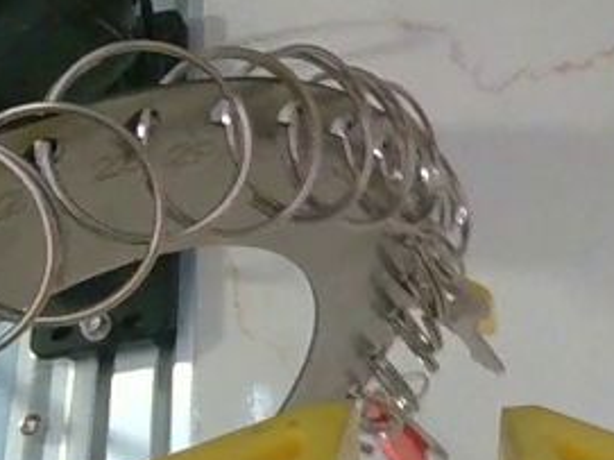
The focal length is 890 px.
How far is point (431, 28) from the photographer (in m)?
0.47

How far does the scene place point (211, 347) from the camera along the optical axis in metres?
0.42

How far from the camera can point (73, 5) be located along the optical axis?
1.173ft

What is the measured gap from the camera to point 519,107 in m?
0.43

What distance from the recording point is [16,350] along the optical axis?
0.45 m

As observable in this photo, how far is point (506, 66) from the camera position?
0.44 m

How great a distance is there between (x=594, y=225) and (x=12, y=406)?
27.9cm

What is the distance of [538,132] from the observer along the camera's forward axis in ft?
1.38

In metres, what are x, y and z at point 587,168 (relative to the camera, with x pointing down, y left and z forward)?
(-0.028, -0.131, 0.405)

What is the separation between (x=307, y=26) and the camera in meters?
0.49

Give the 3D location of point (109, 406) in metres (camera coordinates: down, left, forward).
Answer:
(0.078, 0.087, 0.425)

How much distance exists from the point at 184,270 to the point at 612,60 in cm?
23.5

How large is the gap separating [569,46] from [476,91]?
54mm

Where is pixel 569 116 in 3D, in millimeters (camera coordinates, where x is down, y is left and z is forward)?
(-55, -128, 419)

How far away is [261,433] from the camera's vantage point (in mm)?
86
